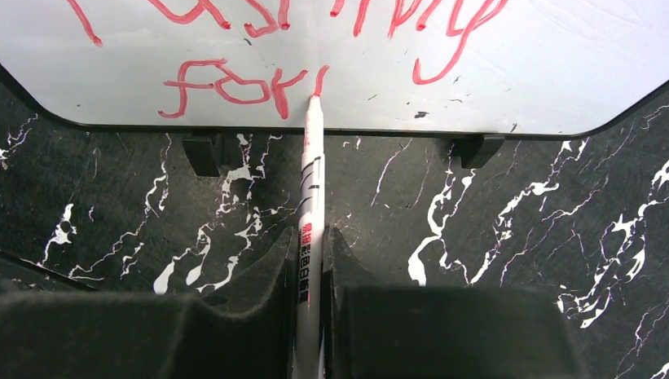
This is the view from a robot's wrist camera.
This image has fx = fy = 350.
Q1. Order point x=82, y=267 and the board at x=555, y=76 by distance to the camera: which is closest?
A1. board at x=555, y=76

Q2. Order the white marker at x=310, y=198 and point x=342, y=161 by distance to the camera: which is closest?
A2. white marker at x=310, y=198

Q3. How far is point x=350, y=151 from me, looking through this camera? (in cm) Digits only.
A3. 22.1

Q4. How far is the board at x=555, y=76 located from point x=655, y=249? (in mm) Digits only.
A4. 219

